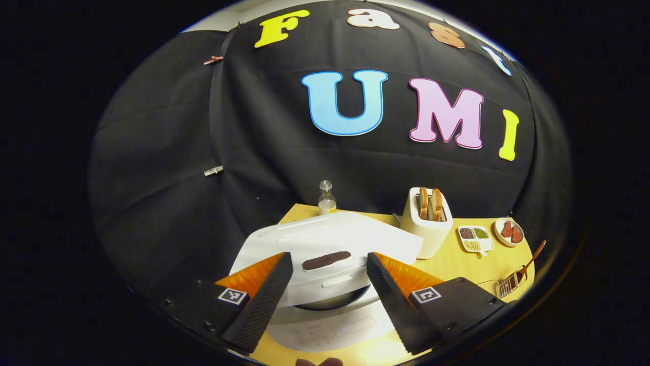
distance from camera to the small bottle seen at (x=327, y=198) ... 20.7 inches
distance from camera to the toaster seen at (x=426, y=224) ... 13.2 inches
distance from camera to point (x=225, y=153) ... 28.3 inches
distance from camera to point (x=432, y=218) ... 14.3 inches
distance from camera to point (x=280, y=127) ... 24.4 inches
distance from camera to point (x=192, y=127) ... 21.2 inches
